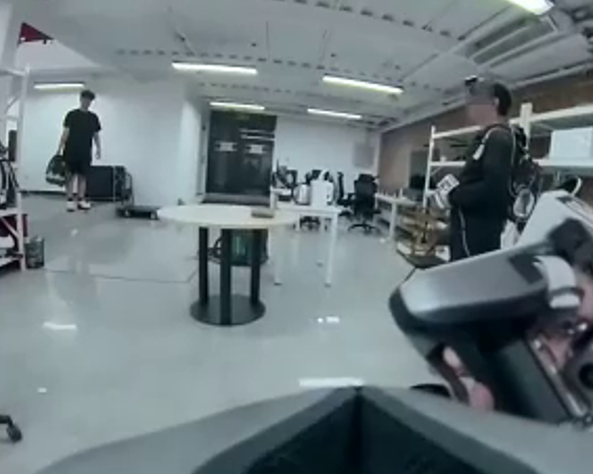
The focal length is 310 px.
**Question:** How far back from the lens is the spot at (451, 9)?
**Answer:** 2.55 m

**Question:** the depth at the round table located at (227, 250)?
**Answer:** 2.08 m

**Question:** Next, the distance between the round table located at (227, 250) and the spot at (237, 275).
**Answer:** 0.88 m

